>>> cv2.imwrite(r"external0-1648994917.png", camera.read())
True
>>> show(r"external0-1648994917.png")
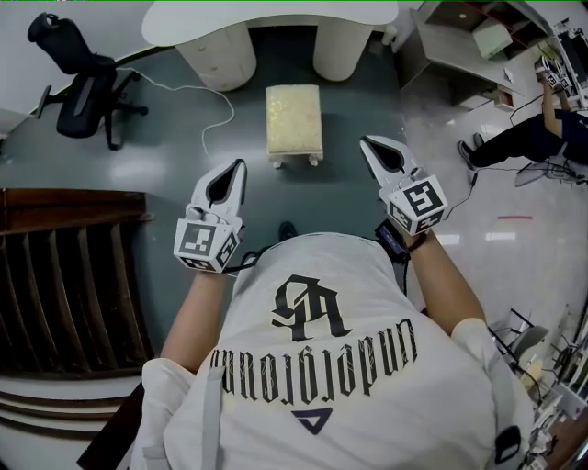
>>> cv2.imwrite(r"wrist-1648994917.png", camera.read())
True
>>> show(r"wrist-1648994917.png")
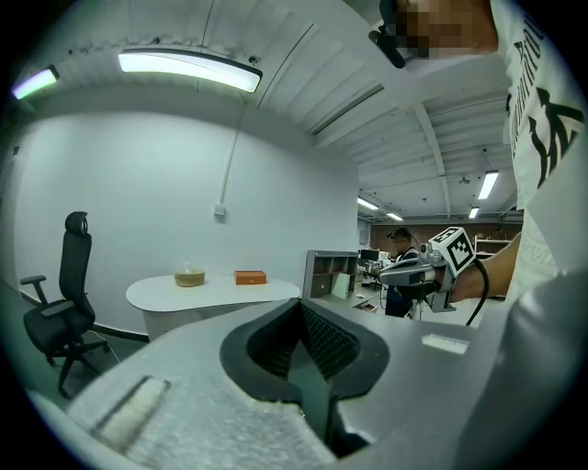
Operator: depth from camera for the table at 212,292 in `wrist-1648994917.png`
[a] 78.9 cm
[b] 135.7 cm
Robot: [a]
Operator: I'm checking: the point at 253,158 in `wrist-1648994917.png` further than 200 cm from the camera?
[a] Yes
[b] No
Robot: [b]
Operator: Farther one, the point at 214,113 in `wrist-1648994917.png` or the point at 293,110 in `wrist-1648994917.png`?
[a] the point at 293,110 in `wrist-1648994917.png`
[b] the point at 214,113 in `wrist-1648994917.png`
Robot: [a]
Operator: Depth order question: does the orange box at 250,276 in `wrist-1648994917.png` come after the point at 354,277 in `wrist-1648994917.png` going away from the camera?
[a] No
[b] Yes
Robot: [a]
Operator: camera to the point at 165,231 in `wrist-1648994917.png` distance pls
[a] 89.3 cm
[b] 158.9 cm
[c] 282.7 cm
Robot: [a]
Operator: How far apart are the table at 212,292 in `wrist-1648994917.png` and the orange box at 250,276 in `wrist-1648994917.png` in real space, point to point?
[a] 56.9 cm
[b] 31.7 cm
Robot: [b]
